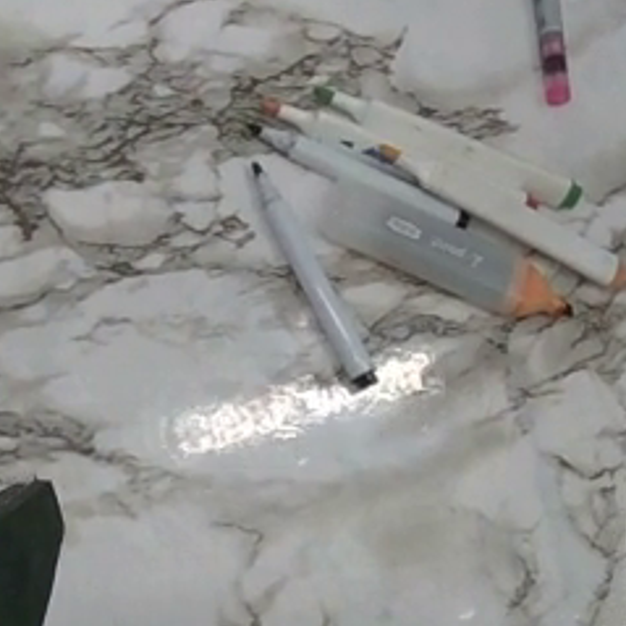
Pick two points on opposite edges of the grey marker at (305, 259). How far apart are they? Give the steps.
True size ≈ 8.6 cm
Edges: (257, 164), (369, 383)
Size in the image = √((369 - 257)² + (383 - 164)²) = 246 px
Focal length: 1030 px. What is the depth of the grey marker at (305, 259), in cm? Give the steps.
Distance = focal length · true size / size in the image = 1030 · 8.6 / 246 = 36.0 cm
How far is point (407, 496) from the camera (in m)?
0.360
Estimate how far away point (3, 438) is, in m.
0.312
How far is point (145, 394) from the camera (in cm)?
33.2
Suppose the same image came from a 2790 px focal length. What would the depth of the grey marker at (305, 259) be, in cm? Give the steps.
Distance = focal length · true size / size in the image = 2790 · 8.6 / 246 = 97.5 cm
